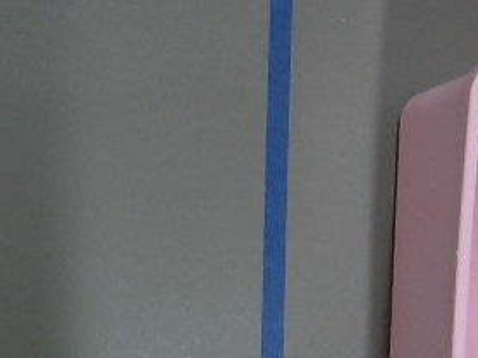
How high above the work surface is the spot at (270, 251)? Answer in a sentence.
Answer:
Its height is 0 mm.
